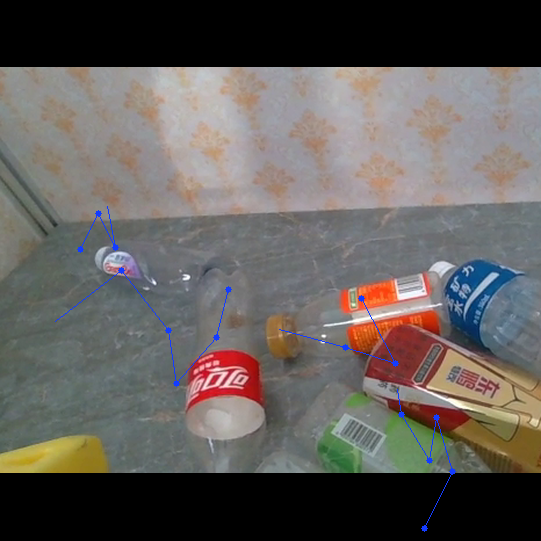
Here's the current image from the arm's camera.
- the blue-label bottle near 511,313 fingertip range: 276 mm
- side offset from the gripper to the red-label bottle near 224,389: Left by 80 mm
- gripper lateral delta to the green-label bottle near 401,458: Right by 44 mm
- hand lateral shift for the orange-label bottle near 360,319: Right by 25 mm
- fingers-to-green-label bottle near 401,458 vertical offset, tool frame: Down by 145 mm
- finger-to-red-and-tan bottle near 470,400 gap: 218 mm
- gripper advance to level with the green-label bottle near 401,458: 136 mm
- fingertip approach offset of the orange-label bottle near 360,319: 256 mm
